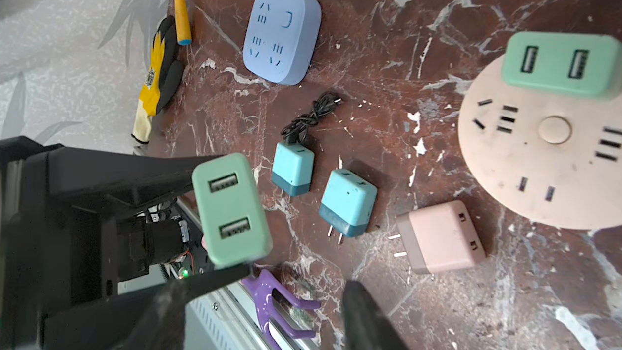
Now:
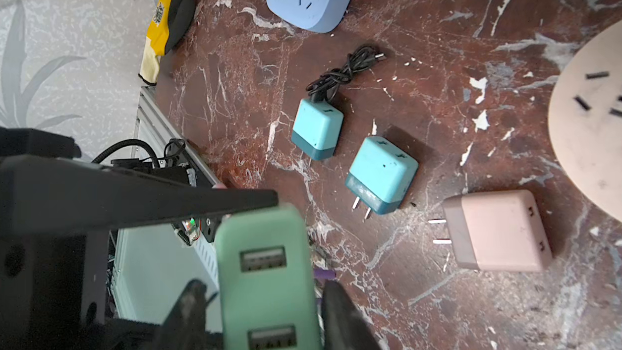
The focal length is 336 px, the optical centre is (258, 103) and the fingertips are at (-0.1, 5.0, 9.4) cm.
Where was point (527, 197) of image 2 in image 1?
[458, 205]
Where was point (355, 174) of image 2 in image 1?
[326, 204]
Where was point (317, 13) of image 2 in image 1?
[285, 69]
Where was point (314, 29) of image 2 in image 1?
[284, 82]
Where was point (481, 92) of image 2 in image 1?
[417, 123]
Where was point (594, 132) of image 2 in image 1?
[489, 145]
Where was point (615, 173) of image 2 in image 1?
[507, 175]
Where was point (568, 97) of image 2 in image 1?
[469, 120]
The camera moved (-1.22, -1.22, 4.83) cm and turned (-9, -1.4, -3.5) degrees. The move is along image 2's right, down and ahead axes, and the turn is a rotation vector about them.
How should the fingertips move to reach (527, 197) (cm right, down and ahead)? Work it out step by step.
Same point in image 1: (458, 205)
Lens distortion: small
With the camera's turn undone = (458, 205) rotated by (9, 1.4, 3.5) degrees = (457, 162)
Shift in x = 457 - 527 = -70 px
Pixels from centre = 457 - 258 = 199 px
Depth = (focal length * move right - pixels from centre * move ahead) / shift = (336 * (-1.22) - 199 * 4.83) / (-70) = (-409.92 - 961.17) / (-70) = -1371.09 / (-70) = 19.6 cm
Right of the camera ≈ 15.8 cm
Down from the camera ≈ 5.1 cm
From the fingertips = (right, down, depth) - fingertips = (15.8, 5.1, 19.6) - (-0.1, 5.0, 9.4) = (15.9, 0.1, 10.2) cm
Is that point where the fingertips would close? no
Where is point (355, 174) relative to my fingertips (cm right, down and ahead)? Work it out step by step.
Same point in image 1: (326, 204)
Lens distortion: small
With the camera's turn undone = (326, 204) rotated by (9, 1.4, 3.5) degrees = (328, 153)
Shift in x = 328 - 355 = -27 px
Pixels from centre = 328 - 258 = 70 px
Depth = (focal length * move right - pixels from centre * move ahead) / shift = (336 * (-1.22) - 70 * 4.83) / (-27) = (-409.92 - 338.1) / (-27) = -748.02 / (-27) = 27.7 cm
Right of the camera ≈ 8.0 cm
Down from the camera ≈ 5.5 cm
From the fingertips = (right, down, depth) - fingertips = (8.0, 5.5, 27.7) - (-0.1, 5.0, 9.4) = (8.1, 0.5, 18.3) cm
Is that point where the fingertips would close? no
